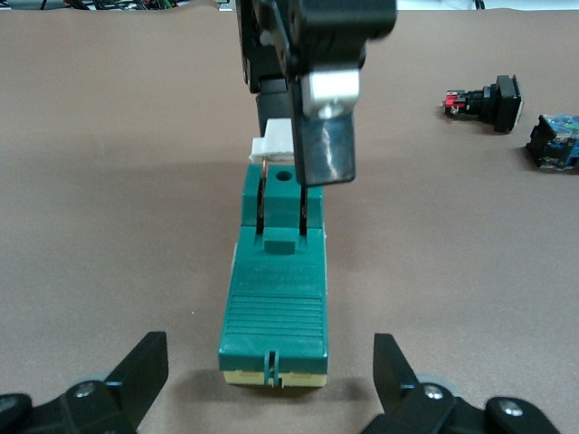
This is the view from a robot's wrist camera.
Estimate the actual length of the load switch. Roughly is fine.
0.11 meters
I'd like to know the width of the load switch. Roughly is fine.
0.04 meters
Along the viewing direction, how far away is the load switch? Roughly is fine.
0.15 meters
